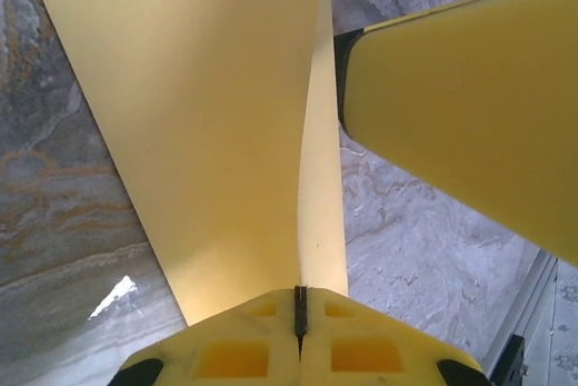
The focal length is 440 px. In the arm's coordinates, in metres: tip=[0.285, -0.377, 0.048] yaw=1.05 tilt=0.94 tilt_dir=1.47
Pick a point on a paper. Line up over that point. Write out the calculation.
Paper: at (200, 55)
Where the gripper would land: (205, 278)
Gap right in the image ≈ -0.002 m
Gap up in the image ≈ 0.056 m
Image right, in the arm's axes = (cos(yaw), sin(yaw)) = (cos(1.05), sin(1.05)) = (0.498, 0.867)
Image up, in the arm's axes = (-sin(yaw), cos(yaw)) = (-0.867, 0.498)
Move = gap right · image right + gap up · image up = -0.002 · (0.498, 0.867) + 0.056 · (-0.867, 0.498) = (-0.050, 0.026) m
Target = tip + move = (0.285, -0.377) + (-0.050, 0.026) = (0.235, -0.351) m
Distance to move = √((-0.050)² + 0.026²) = 0.056 m
Already lined up (within 0.02 m)? 0.056 ≥ 0.02, so no
